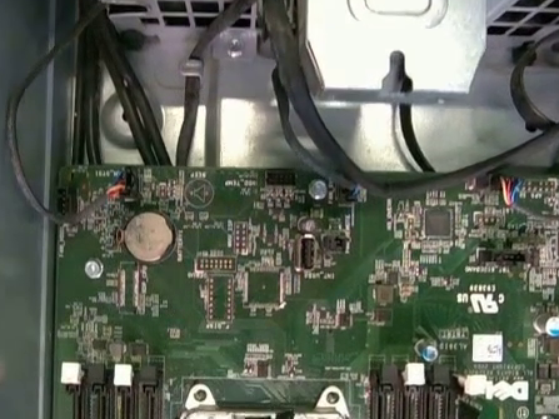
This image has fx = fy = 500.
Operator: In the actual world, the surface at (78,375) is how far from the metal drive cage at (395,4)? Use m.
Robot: approx 0.167 metres
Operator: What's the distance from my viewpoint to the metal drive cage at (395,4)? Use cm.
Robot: Roughly 13.6 centimetres from the viewpoint.
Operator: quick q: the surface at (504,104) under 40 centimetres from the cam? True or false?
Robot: true
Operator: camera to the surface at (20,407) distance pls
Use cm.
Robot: Roughly 17.4 centimetres.
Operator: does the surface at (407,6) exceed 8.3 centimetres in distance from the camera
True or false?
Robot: true
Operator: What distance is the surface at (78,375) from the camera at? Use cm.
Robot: Estimated at 18.4 centimetres.
